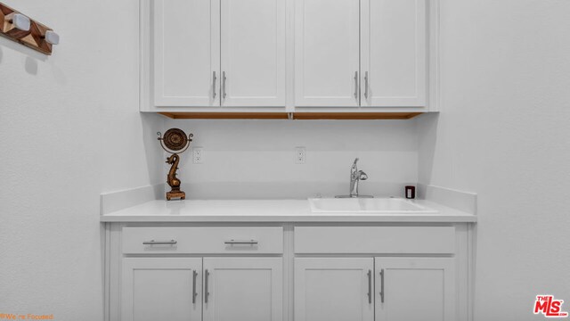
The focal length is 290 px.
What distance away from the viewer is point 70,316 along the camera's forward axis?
1.16 m

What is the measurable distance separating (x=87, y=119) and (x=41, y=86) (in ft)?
0.85

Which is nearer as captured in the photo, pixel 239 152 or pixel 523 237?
pixel 523 237

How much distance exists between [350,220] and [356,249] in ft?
0.47

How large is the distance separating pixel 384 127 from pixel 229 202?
1.17 metres

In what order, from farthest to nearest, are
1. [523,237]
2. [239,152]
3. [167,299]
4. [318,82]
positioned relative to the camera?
1. [239,152]
2. [318,82]
3. [167,299]
4. [523,237]

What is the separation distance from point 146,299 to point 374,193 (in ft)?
4.92

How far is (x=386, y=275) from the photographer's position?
1395 mm

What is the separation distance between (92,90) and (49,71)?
243 millimetres

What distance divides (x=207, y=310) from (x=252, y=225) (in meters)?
0.45

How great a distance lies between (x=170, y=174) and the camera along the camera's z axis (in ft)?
6.24

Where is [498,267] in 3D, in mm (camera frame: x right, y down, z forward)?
(898, 448, 1231)

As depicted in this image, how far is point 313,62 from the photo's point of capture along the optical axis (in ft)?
5.65

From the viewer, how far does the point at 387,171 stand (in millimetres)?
2041

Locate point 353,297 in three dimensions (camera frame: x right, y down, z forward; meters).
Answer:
(0.32, 0.65, 1.39)

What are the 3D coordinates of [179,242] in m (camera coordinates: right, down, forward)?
(-0.51, 0.39, 1.40)

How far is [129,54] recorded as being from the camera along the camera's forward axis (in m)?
1.62

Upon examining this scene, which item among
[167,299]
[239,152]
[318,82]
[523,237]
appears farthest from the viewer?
[239,152]

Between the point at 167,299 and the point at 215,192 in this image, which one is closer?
the point at 167,299

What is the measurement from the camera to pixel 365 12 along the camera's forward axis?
1.71 metres

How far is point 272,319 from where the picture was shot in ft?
4.59

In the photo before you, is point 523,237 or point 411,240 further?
point 411,240

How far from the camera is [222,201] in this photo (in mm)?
1927
